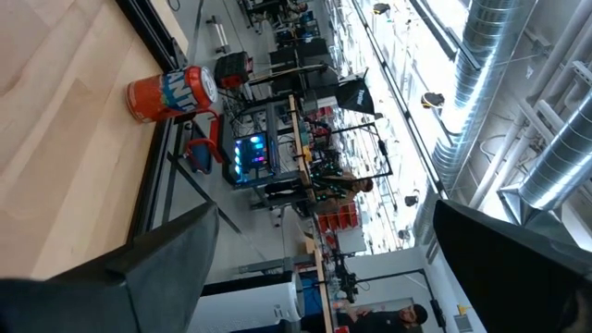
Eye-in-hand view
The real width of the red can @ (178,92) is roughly six centimetres.
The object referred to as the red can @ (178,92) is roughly thirteen centimetres long.
